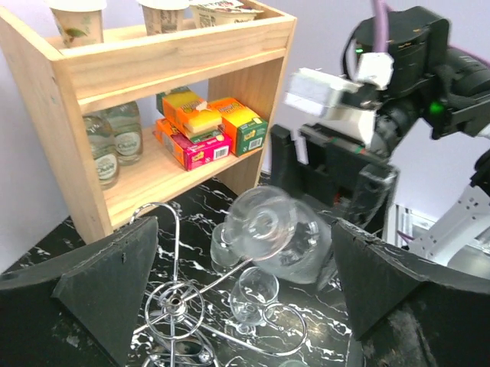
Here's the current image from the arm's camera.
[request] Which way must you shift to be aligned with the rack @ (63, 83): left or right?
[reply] Left
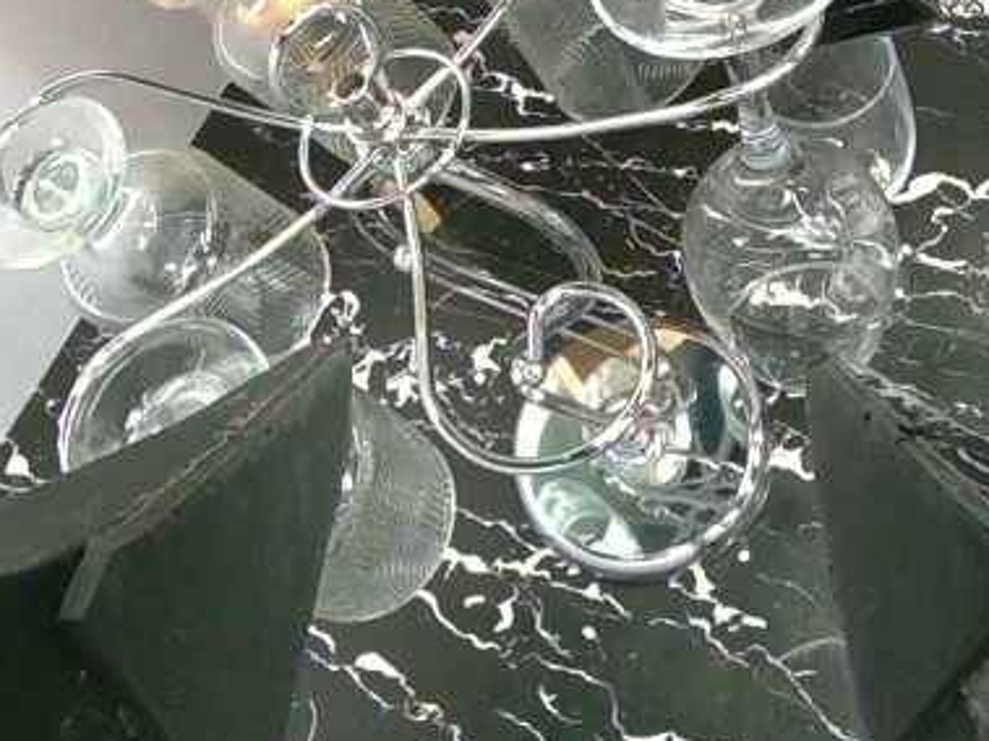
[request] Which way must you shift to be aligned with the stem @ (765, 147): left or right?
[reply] Right
